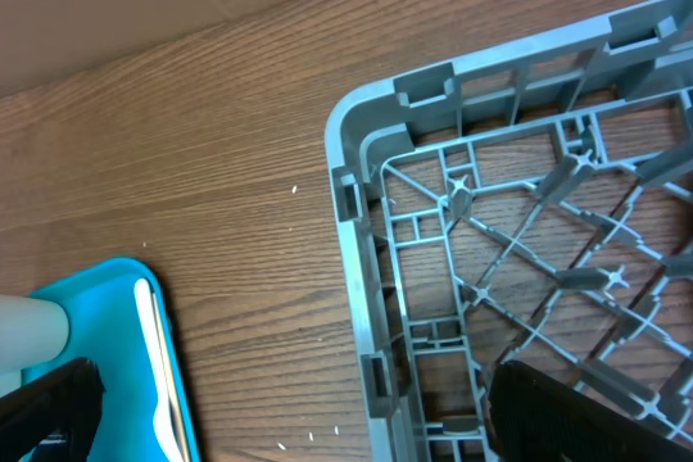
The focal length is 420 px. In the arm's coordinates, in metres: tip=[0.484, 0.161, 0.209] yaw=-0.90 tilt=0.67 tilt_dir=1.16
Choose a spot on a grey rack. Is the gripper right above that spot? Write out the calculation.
Grey rack: at (637, 49)
Where the gripper would land: (379, 334)
Offset right in the image ≈ 0.119 m
Offset up in the image ≈ 0.132 m
Image right, in the arm's axes = (cos(yaw), sin(yaw)) = (cos(-0.90), sin(-0.90)) = (0.622, -0.783)
Image up, in the arm's axes = (-sin(yaw), cos(yaw)) = (0.783, 0.622)
Move = offset right × image right + offset up × image up = 0.119 × (0.622, -0.783) + 0.132 × (0.783, 0.622) = (0.177, -0.011) m
Goal = tip + move = (0.484, 0.161) + (0.177, -0.011) = (0.661, 0.150) m
Distance to move = √(0.177² + (-0.011)²) = 0.177 m
Lined up (within 0.02 m)? 0.177 ≥ 0.02, so no
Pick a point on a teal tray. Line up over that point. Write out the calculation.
Teal tray: at (95, 293)
Where the gripper would land: (379, 334)
Offset right in the image ≈ -0.284 m
Offset up in the image ≈ 0.017 m
Image right, in the arm's axes = (cos(yaw), sin(yaw)) = (cos(-0.90), sin(-0.90)) = (0.622, -0.783)
Image up, in the arm's axes = (-sin(yaw), cos(yaw)) = (0.783, 0.622)
Move = offset right × image right + offset up × image up = -0.284 × (0.622, -0.783) + 0.017 × (0.783, 0.622) = (-0.163, 0.233) m
Goal = tip + move = (0.484, 0.161) + (-0.163, 0.233) = (0.321, 0.394) m
Distance to move = √((-0.163)² + 0.233²) = 0.284 m
Lined up before moving (within 0.02 m)? 0.284 ≥ 0.02, so no
